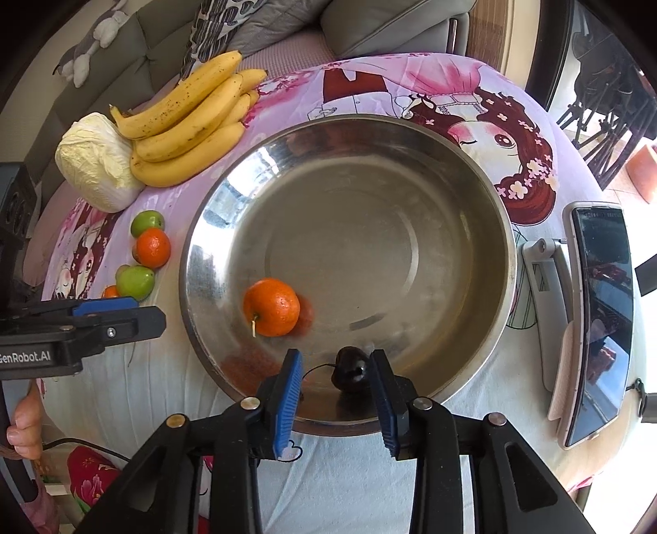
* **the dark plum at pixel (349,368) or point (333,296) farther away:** Point (333,296).
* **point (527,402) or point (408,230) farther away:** Point (408,230).
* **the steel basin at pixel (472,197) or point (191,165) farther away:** Point (191,165).
